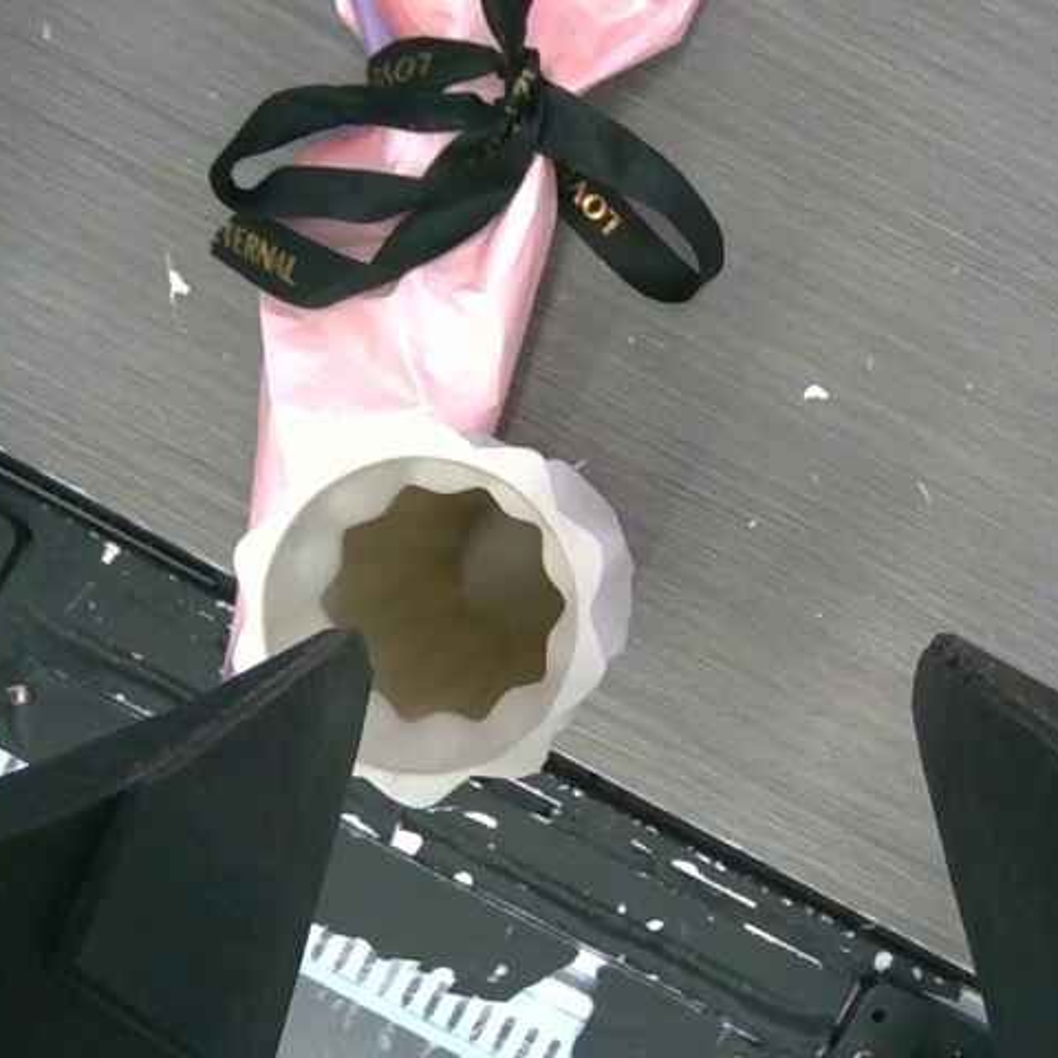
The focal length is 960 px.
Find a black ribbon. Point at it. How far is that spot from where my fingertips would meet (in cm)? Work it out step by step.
Where the fingertips would meet: pixel (632, 657), depth ≈ 14.9 cm
Black ribbon: pixel (620, 177), depth ≈ 34.4 cm
Ahead = object depth - fingertip depth = 34.4 - 14.9 = 19.5 cm
Right of the fingertips ≈ -0.8 cm
Down from the fingertips ≈ -14.9 cm
Straight-line distance = √(ahead² + right² + down²) = √(19.5² + (-0.8)² + (-14.9)²) = 24.6 cm
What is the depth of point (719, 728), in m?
0.417
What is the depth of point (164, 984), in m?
0.089
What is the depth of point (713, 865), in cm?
41.8
